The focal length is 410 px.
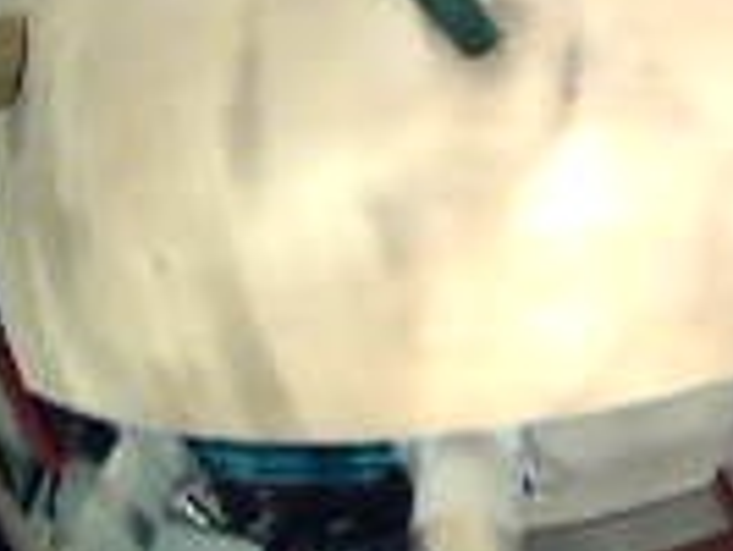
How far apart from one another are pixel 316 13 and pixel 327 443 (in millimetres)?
421

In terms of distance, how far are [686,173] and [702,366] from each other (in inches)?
7.41

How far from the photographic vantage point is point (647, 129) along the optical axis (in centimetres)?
22.9

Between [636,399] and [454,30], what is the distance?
1.095 feet

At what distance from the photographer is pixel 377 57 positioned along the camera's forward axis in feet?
0.92

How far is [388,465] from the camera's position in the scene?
49.6 centimetres

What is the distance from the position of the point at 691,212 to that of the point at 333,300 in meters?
0.29

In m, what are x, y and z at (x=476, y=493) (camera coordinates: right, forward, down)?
(0.072, 0.352, 0.187)

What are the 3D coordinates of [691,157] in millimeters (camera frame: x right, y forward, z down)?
(218, 224, -84)

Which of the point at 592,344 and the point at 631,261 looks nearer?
the point at 631,261

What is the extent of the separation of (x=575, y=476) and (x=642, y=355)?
4.205 feet

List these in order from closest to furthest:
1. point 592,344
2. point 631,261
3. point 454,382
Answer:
point 631,261 < point 592,344 < point 454,382

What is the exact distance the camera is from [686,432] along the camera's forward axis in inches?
43.89

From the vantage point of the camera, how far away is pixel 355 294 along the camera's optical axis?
351 millimetres

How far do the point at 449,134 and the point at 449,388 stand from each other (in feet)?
0.67

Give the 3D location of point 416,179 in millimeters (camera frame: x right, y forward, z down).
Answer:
(32, 300, -65)

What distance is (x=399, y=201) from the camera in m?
0.31

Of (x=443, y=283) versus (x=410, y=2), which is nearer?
(x=410, y=2)

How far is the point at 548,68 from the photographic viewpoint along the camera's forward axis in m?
0.24

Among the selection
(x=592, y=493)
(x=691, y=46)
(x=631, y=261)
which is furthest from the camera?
(x=592, y=493)

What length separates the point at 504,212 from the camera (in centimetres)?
28.8

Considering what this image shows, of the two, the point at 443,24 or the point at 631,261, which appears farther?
the point at 631,261

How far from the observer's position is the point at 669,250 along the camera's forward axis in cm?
25.6
